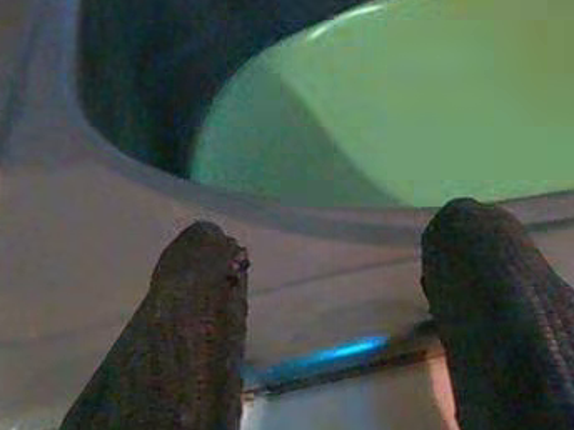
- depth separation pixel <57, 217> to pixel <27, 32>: 9.6 centimetres
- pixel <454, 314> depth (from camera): 8.7 centimetres
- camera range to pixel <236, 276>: 8.9 centimetres
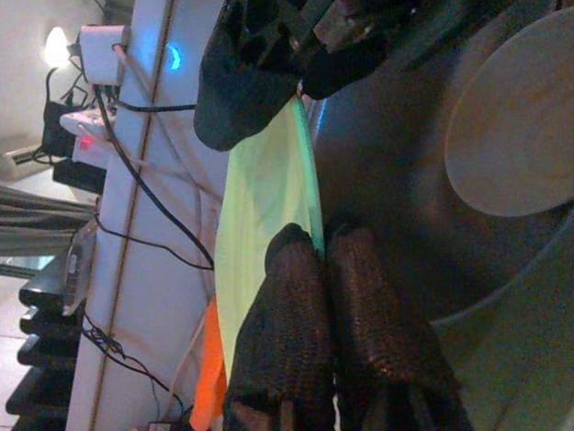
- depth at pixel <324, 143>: 45.5 centimetres
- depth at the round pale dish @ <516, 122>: 34.2 centimetres
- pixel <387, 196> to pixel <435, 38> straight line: 39.3 centimetres
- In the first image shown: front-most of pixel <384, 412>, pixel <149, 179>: pixel <384, 412>
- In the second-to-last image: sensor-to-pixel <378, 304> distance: 11.6 centimetres
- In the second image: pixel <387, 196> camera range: 45.3 centimetres
